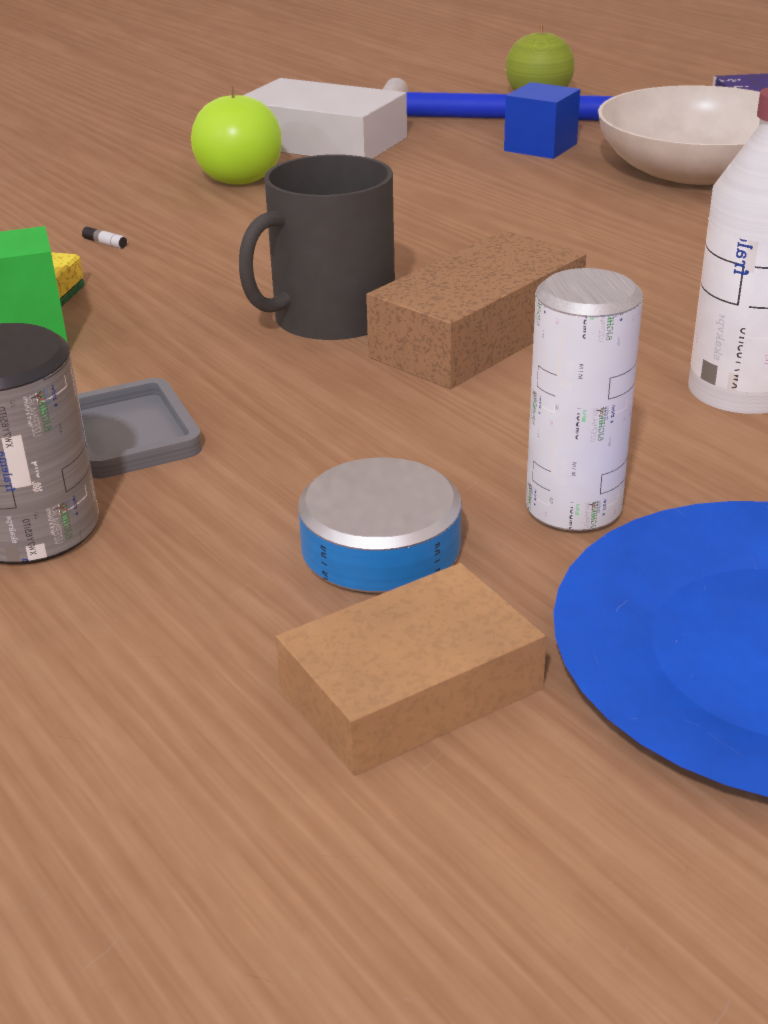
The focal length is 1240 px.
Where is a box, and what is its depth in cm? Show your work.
Location: (409, 665)
Opposite edges: (301, 711), (517, 611)
Apparent size = sqrt((517 - 301)**2 + (711 - 611)**2) = 238 px
Real size ~ 10.7 cm
Depth = focal length * real size / apparent size = 1240 * 10.7 / 238 = 55.7 cm
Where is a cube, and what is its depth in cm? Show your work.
Location: (541, 120)
Opposite edges: (505, 118), (577, 122)
Apparent size = sqrt((577 - 505)**2 + (122 - 118)**2) = 72 px
Real size ~ 7.2 cm
Depth = focal length * real size / apparent size = 1240 * 7.2 / 72 = 124.0 cm
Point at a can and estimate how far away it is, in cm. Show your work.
Location: (379, 524)
Opposite edges: (300, 525), (460, 525)
Apparent size = 460 - 300 = 160 px
Real size ~ 8.2 cm
Depth = focal length * real size / apparent size = 1240 * 8.2 / 160 = 63.5 cm
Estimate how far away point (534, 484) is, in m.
0.671
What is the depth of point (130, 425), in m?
0.780
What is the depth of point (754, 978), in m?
0.441
